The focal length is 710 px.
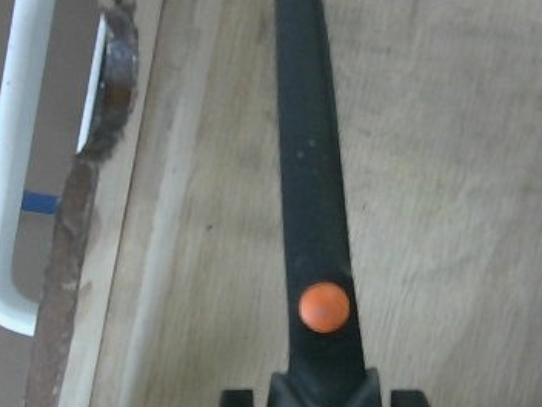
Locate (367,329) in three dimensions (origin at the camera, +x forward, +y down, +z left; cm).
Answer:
(24.5, 4.3, -3.3)

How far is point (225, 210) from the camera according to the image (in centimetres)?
25.0

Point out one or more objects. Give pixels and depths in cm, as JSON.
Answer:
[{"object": "closed blades", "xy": [310, 167], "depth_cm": 14.9}, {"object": "pale drawer floor", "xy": [524, 167], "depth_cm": 24.1}, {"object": "white handle", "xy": [22, 167], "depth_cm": 23.0}]

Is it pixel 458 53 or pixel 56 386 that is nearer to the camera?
pixel 56 386

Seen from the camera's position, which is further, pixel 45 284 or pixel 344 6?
pixel 344 6

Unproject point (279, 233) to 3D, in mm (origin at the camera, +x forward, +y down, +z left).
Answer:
(250, 11, -3)

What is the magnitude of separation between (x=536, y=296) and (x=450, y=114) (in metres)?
0.069

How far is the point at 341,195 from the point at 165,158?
0.091 metres

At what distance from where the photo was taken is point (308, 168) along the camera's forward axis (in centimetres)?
14.9

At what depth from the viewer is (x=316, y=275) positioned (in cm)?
14.3

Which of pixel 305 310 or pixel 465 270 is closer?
pixel 305 310

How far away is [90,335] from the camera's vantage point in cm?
21.4

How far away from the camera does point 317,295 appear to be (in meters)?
0.142

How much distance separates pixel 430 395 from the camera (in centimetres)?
24.5

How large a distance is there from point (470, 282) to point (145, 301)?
110 millimetres

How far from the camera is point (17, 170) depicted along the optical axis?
0.747 ft

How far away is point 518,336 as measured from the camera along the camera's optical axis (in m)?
0.243

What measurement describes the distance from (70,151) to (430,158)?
20.1cm
